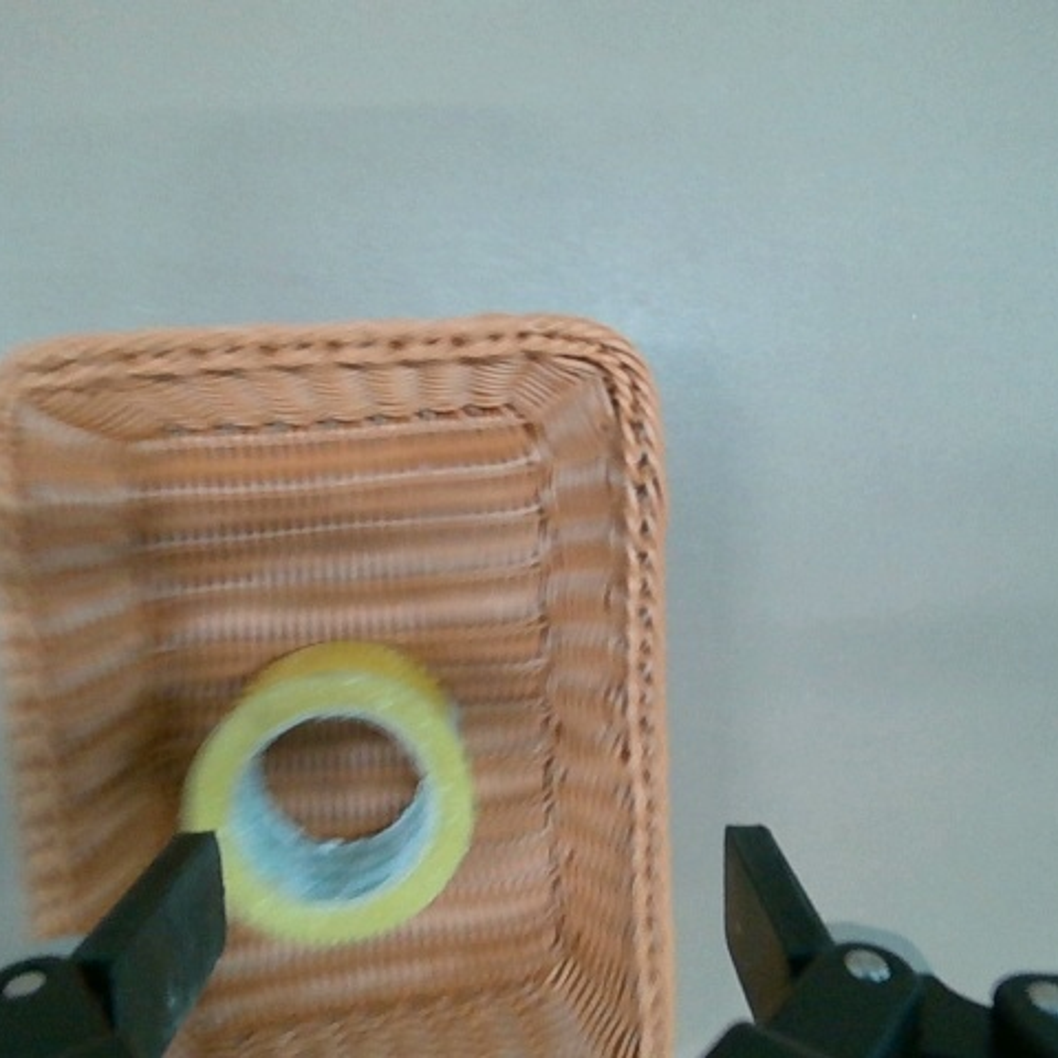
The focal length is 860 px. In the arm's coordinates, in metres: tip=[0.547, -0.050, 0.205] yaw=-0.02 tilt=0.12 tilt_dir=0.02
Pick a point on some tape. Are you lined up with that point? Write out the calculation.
Tape: pixel (307, 891)
Going straight down, the gripper lands at: (439, 615)
Error right in the image ≈ -0.058 m
Error up in the image ≈ -0.104 m
Image right, in the arm's axes = (cos(yaw), sin(yaw)) = (cos(-0.02), sin(-0.02)) = (1.000, -0.020)
Image up, in the arm's axes = (-sin(yaw), cos(yaw)) = (0.020, 1.000)
Move = error right · image right + error up · image up = -0.058 · (1.000, -0.020) + (-0.104) · (0.020, 1.000) = (-0.060, -0.103) m
New position = tip + move = (0.547, -0.050) + (-0.060, -0.103) = (0.487, -0.153) m
Length of the move = √((-0.060)² + (-0.103)²) = 0.119 m
Lined up (within 0.02 m)? 0.119 ≥ 0.02, so no
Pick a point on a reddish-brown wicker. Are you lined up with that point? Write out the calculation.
Reddish-brown wicker: pixel (208, 501)
Going straight down, the gripper lands at: (439, 615)
Error right in the image ≈ -0.095 m
Error up in the image ≈ 0.053 m
Image right, in the arm's axes = (cos(yaw), sin(yaw)) = (cos(-0.02), sin(-0.02)) = (1.000, -0.020)
Image up, in the arm's axes = (-sin(yaw), cos(yaw)) = (0.020, 1.000)
Move = error right · image right + error up · image up = -0.095 · (1.000, -0.020) + 0.053 · (0.020, 1.000) = (-0.094, 0.055) m
New position = tip + move = (0.547, -0.050) + (-0.094, 0.055) = (0.453, 0.005) m
Length of the move = √((-0.094)² + 0.055²) = 0.109 m
Lined up (within 0.02 m)? 0.109 ≥ 0.02, so no
